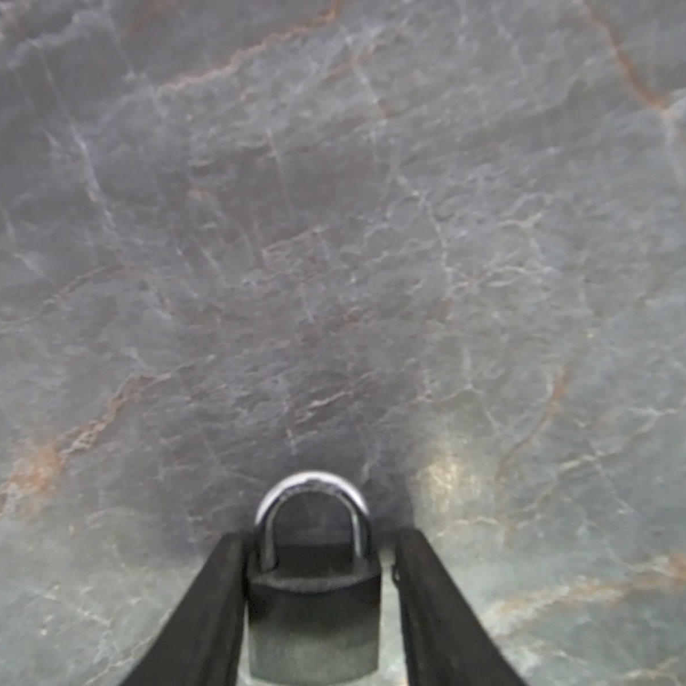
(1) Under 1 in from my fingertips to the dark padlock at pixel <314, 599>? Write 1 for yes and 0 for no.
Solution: 1
